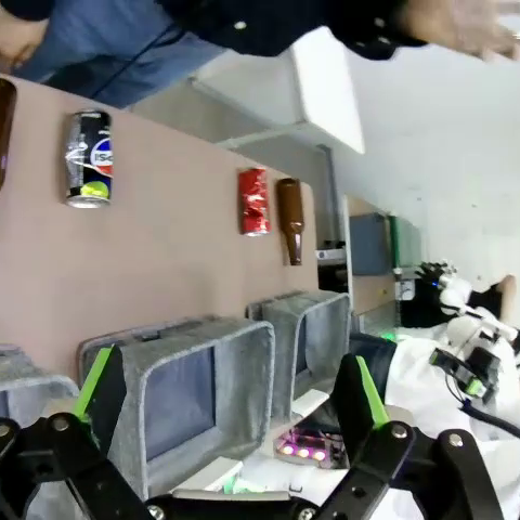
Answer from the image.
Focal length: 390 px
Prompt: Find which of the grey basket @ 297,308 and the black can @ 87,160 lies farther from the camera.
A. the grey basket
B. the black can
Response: A

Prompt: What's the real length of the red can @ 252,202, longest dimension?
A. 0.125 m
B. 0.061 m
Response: A

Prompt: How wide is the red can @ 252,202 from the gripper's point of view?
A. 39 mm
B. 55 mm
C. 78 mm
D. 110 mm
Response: B

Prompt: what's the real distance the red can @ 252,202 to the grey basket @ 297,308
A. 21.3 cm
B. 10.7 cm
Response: A

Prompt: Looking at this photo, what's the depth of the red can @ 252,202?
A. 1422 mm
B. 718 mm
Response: B

